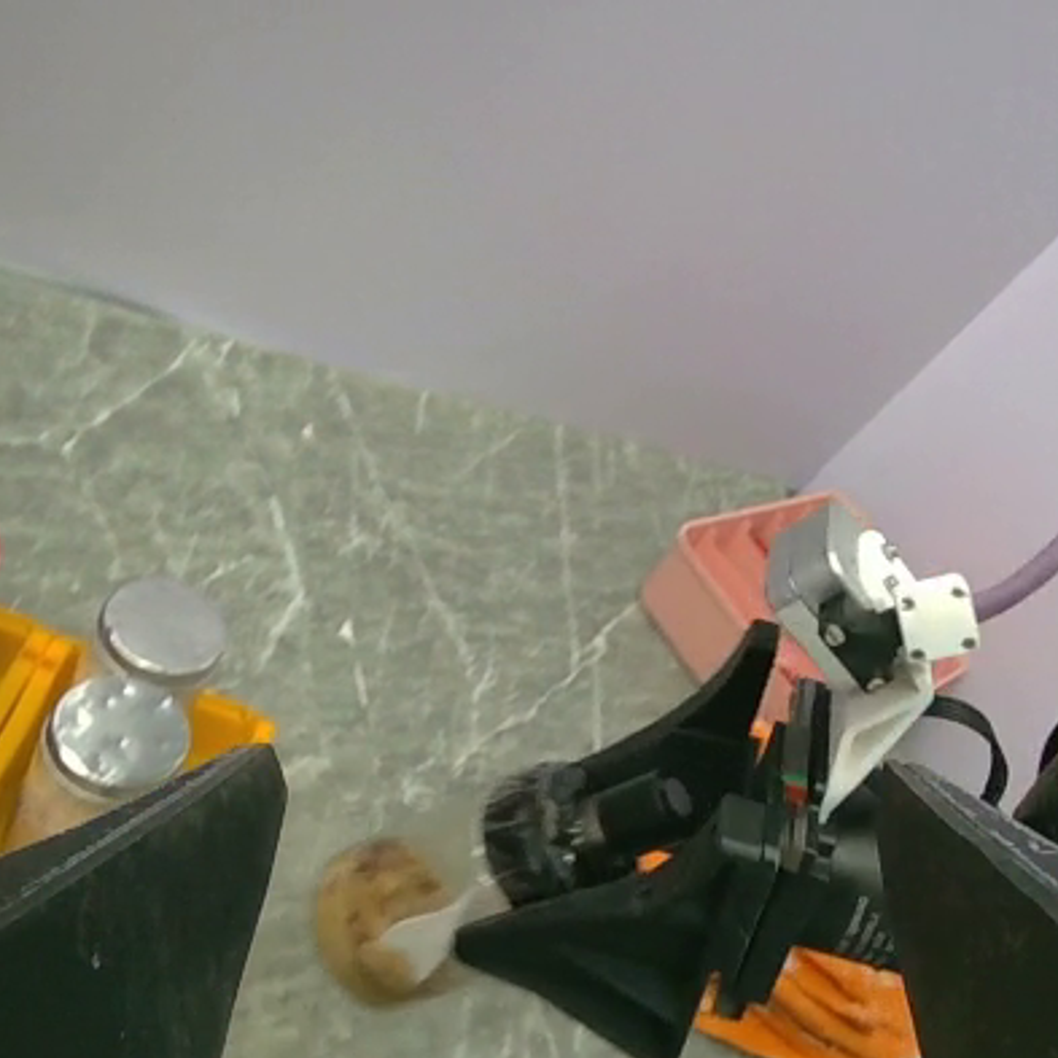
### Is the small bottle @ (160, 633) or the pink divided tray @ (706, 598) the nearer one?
The small bottle.

